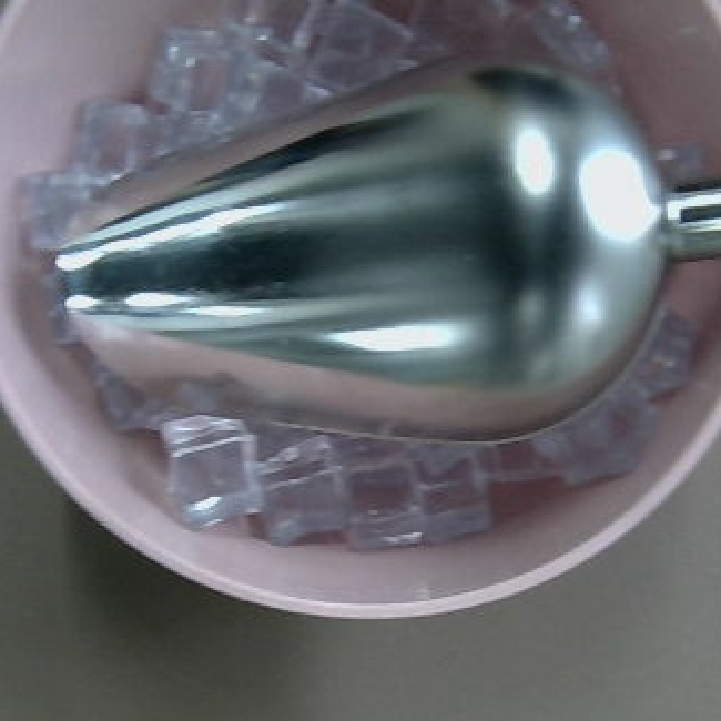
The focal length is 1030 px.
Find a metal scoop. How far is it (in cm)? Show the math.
Location: (429, 258)
Edge pixels: (516, 62), (630, 360)
Size in pixels = √((630 − 516)² + (360 − 62)²) = 319 px
Actual size ≈ 7.5 cm
Depth = focal length × actual size ÷ size in pixels = 1030 × 7.5 ÷ 319 = 24.2 cm
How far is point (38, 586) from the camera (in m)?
0.342
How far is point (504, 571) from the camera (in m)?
0.250
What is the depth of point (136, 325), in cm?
26.0
